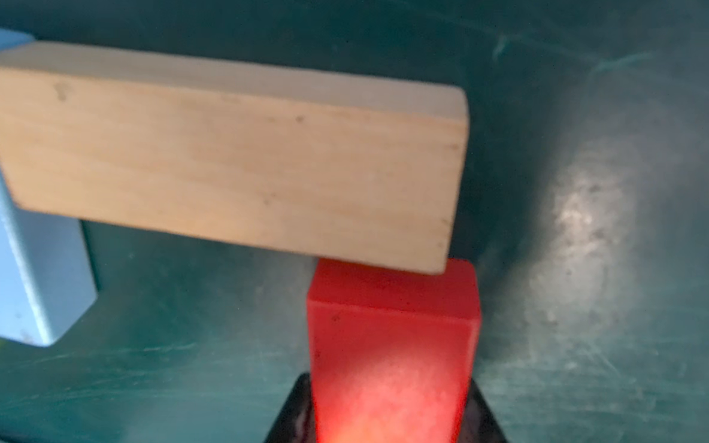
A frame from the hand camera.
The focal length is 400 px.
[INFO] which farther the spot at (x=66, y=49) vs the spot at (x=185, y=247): The spot at (x=185, y=247)
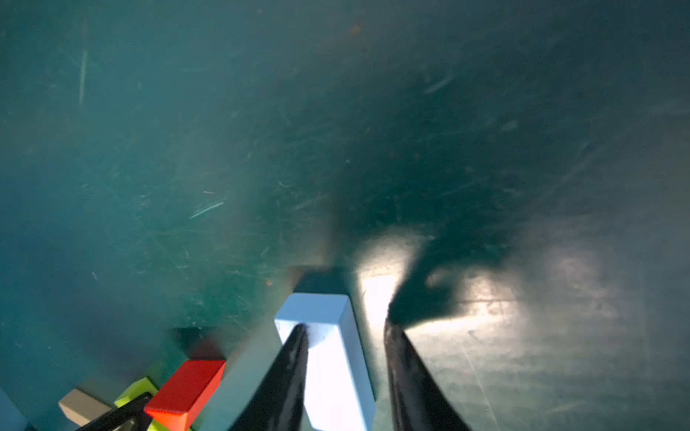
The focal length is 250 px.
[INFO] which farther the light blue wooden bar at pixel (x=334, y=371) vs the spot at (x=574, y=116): The light blue wooden bar at pixel (x=334, y=371)
